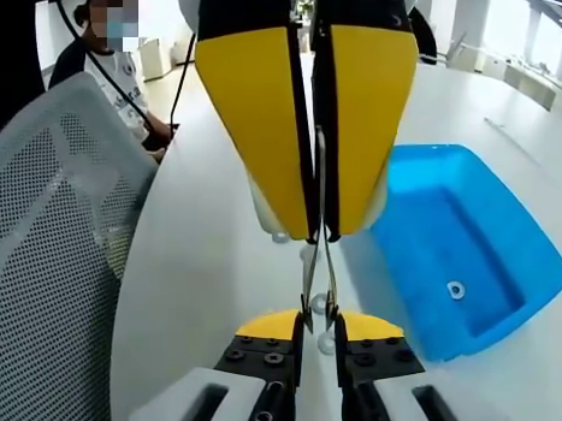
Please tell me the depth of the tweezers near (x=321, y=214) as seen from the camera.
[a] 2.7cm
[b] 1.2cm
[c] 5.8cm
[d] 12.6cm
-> c
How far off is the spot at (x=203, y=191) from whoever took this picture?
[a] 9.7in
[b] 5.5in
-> a
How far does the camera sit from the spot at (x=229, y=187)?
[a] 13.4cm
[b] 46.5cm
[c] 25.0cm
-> c
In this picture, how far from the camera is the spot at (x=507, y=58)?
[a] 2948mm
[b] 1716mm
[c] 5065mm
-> b
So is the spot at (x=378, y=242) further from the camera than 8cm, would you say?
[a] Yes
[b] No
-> a
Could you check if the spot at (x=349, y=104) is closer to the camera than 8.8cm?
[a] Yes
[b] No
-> a
